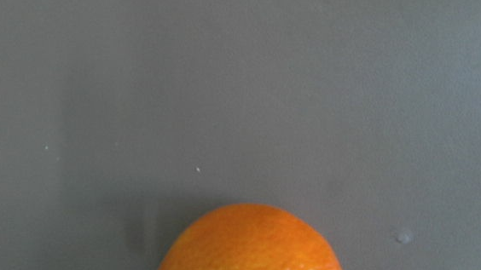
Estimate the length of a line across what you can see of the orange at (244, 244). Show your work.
True size ≈ 5.8 cm
Edge pixels: (173, 244), (328, 244)
Size in pixels = 328 − 173 = 155 px
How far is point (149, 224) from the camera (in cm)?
18.1
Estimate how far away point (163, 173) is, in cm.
18.0
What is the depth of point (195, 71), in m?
0.179
